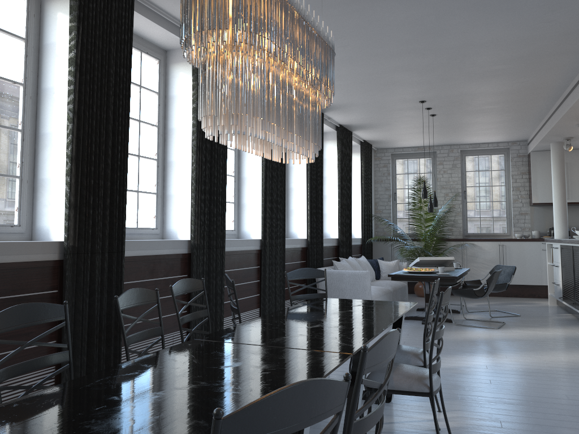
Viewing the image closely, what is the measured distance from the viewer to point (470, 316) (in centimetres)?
785

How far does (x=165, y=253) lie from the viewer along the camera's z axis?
4.62 meters

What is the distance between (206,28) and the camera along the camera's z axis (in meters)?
2.16

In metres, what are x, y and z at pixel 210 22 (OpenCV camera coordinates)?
(-0.32, -0.71, 2.04)

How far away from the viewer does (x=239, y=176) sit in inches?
260

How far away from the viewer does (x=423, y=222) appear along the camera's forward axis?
10.5 metres

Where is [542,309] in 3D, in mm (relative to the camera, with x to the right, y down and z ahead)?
(4291, 1918, 8497)

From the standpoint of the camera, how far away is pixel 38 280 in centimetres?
338

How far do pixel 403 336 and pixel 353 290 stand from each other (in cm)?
103

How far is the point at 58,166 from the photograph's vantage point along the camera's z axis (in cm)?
367

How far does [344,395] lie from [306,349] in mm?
1319

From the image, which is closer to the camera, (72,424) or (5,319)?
(72,424)

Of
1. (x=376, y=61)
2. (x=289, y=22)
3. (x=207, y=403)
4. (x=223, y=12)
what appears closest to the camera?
(x=207, y=403)

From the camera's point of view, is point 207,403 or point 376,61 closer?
point 207,403

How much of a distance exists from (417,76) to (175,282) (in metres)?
4.01

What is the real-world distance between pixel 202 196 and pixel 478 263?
734 cm

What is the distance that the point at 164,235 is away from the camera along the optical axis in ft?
16.8

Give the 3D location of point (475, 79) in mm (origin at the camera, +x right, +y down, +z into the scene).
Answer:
(2453, -1548, 6597)

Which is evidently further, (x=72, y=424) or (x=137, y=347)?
(x=137, y=347)

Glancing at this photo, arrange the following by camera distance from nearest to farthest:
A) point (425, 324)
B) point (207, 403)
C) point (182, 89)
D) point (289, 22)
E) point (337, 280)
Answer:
1. point (207, 403)
2. point (289, 22)
3. point (425, 324)
4. point (182, 89)
5. point (337, 280)

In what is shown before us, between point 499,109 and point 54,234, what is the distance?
7.04 meters

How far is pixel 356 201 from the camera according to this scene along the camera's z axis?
10.7 meters

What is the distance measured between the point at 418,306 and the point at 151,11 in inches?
266
